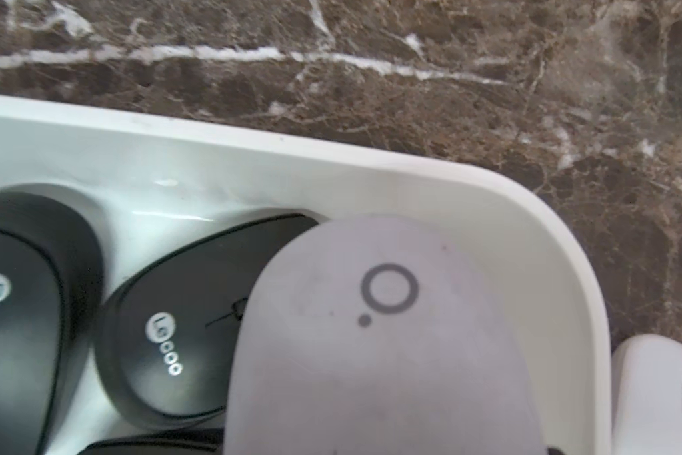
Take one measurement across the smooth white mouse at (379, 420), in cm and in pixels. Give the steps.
Real size ≈ 5.8 cm
Endpoints: (227, 420), (539, 420)
Size in pixels = 539 - 227 = 312 px
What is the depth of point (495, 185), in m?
0.139
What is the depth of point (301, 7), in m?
0.212
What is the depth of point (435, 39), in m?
0.217
